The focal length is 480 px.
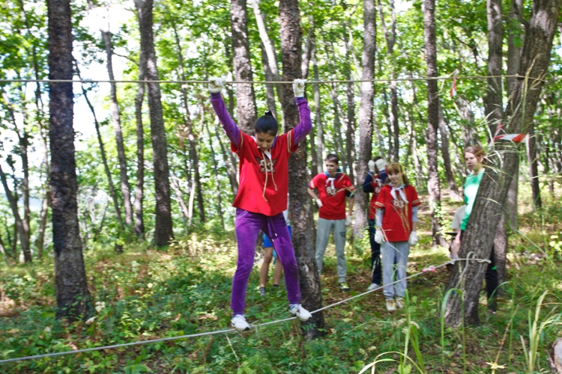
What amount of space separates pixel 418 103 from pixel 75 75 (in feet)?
67.3

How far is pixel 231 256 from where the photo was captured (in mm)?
9828

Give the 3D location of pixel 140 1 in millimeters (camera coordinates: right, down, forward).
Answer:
(-3364, -4458, 11531)

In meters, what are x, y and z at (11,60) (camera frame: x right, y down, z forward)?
(-6.11, -2.88, 10.92)

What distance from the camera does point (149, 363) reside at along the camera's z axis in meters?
5.42

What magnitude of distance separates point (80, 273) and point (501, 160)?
5189mm

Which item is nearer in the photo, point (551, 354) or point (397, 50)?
point (551, 354)

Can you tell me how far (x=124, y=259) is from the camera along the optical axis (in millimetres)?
10047

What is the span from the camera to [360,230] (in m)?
11.0

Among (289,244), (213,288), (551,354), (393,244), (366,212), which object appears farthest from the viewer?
(366,212)

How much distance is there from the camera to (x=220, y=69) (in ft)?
70.2

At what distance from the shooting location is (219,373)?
483 cm

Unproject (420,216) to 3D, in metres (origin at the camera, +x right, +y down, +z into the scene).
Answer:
(5.43, 1.16, 18.81)

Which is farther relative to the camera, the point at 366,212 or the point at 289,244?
the point at 366,212

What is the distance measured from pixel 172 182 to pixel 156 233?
20335 millimetres

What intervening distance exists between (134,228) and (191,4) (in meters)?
7.93

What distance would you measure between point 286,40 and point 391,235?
2829 millimetres

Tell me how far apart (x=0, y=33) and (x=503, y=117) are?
10309mm

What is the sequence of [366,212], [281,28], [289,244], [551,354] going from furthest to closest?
[366,212] → [281,28] → [289,244] → [551,354]

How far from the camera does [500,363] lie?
4.73 metres

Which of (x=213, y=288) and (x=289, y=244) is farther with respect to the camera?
(x=213, y=288)

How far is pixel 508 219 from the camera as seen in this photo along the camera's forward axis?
593 centimetres

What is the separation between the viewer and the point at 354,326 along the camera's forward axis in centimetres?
588
